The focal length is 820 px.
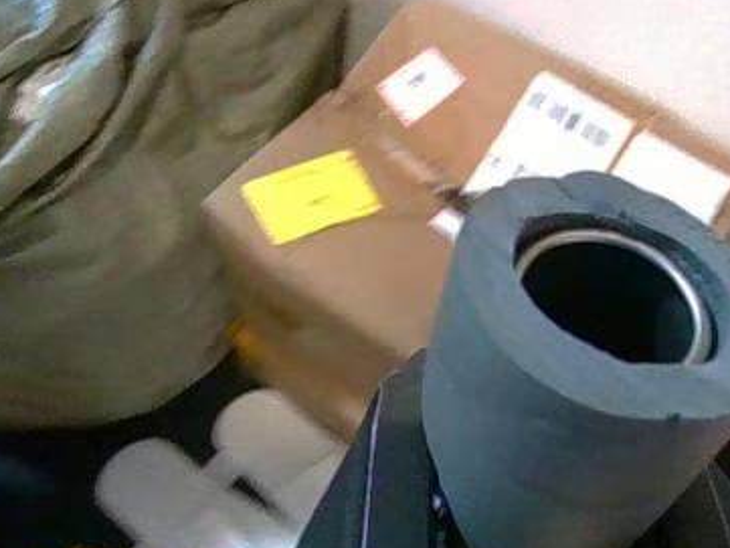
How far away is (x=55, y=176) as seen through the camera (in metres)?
0.622

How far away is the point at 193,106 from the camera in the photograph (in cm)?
68.0

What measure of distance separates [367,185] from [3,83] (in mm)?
278

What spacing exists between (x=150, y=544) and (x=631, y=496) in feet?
2.739

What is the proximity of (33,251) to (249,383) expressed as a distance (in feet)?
1.059

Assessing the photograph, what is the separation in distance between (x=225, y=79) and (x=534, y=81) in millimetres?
270

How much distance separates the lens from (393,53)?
0.726 metres

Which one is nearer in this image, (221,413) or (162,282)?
(162,282)

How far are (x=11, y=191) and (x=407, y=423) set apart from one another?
0.579 metres

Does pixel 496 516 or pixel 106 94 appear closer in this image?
pixel 496 516

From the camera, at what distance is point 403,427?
7.8 centimetres

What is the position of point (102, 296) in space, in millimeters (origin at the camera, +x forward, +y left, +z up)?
(681, 213, -19)

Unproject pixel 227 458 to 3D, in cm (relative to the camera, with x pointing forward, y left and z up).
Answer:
(86.4, 14.3, -19.5)

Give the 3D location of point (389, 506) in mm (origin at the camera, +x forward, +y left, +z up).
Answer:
(72, -2, -21)

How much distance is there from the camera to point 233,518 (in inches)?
32.71

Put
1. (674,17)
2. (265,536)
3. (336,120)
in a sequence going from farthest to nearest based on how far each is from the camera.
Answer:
(265,536) > (336,120) > (674,17)

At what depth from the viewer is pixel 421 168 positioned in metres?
0.690

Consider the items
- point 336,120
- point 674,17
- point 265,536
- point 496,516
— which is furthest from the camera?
point 265,536

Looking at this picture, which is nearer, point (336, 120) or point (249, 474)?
point (336, 120)

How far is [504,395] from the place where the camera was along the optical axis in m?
0.060

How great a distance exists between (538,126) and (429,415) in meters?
0.663

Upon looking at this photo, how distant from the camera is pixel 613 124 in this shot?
2.249 ft

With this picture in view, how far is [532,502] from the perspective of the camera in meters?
0.064
